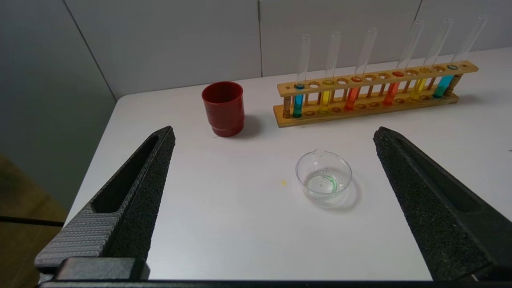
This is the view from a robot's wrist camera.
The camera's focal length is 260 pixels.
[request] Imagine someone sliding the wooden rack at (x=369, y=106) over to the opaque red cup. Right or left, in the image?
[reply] Left
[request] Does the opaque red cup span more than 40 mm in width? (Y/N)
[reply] Y
